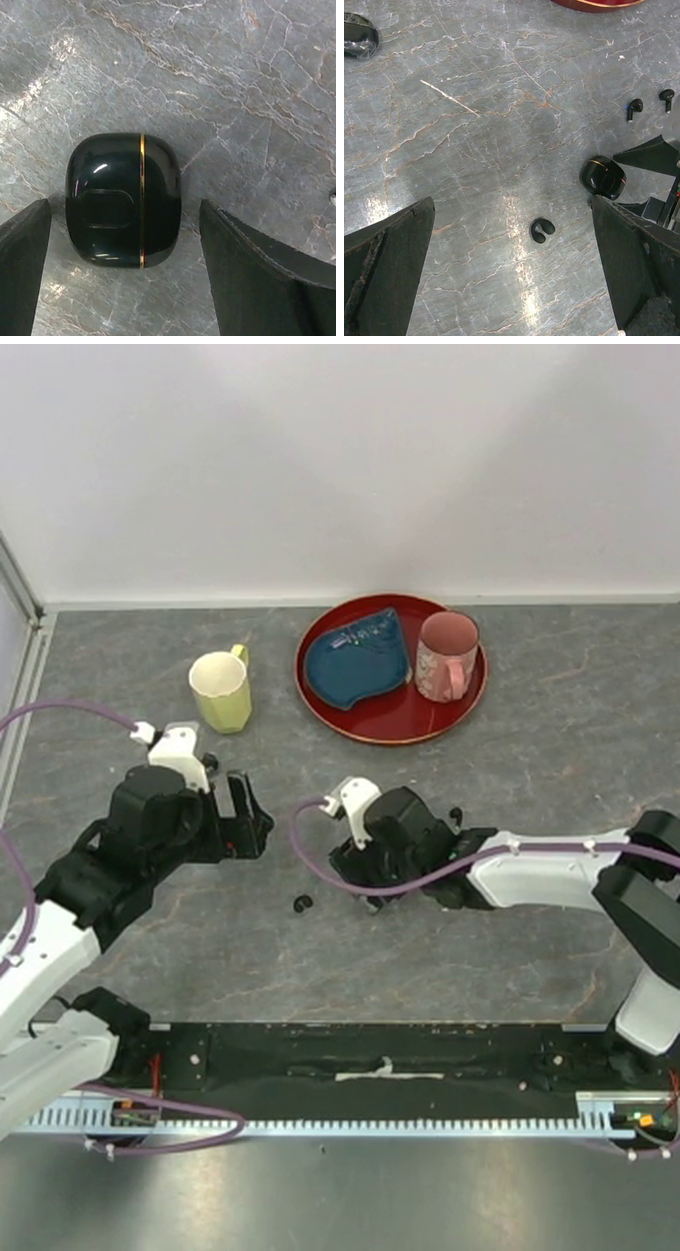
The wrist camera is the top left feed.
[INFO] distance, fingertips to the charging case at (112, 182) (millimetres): 25
